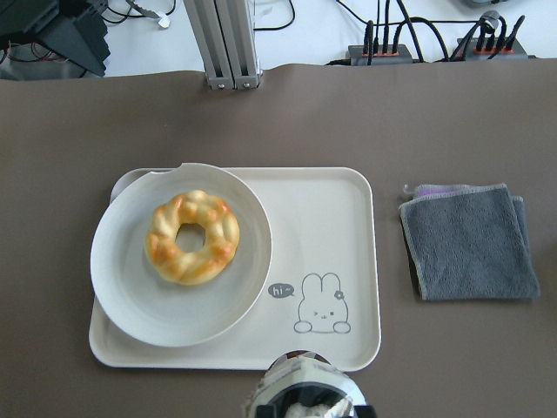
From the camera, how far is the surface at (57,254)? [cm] The surface at (57,254) sits about 46.8 centimeters away.
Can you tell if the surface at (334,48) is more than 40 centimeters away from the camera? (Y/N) Y
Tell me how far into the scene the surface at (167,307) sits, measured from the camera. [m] Depth: 0.438 meters.
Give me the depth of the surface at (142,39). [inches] 27.4 inches from the camera.
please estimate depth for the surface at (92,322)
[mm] I'd say 434 millimeters.
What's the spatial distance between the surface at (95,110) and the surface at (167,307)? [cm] Best guess: 28.1 centimeters.
